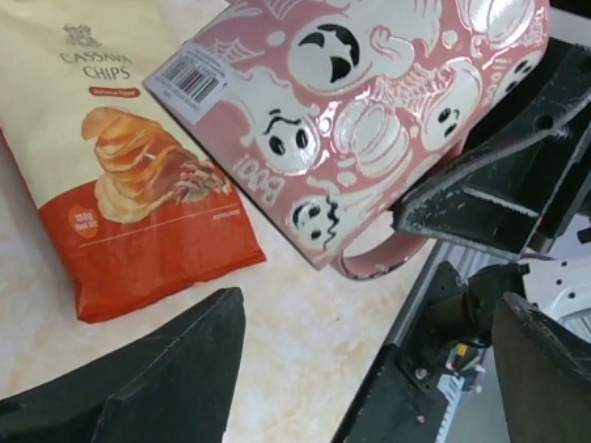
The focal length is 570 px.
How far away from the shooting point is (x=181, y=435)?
0.336 feet

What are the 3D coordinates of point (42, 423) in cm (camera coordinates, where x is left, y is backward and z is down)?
(2.8, -6.6, 2.3)

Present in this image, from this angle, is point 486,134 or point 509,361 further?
point 486,134

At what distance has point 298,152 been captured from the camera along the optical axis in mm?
158

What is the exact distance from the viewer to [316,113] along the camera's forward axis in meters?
0.156

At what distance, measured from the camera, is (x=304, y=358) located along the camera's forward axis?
57.2 cm

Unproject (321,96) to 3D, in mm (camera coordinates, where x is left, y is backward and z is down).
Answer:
(-8, -155, -34)

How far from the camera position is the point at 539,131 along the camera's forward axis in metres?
0.230

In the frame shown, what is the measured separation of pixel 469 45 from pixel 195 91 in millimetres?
80

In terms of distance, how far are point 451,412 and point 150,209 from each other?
0.445m

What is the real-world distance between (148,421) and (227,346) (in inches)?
1.91

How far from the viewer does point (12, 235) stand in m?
0.439

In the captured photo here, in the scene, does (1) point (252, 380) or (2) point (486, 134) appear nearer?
(2) point (486, 134)

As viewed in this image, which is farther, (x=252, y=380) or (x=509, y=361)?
(x=252, y=380)

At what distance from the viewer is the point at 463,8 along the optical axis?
0.524ft

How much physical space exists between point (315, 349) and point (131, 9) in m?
0.376

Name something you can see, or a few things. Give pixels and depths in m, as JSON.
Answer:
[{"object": "mug", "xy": [362, 63], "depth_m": 0.156}]

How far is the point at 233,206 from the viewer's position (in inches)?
21.55
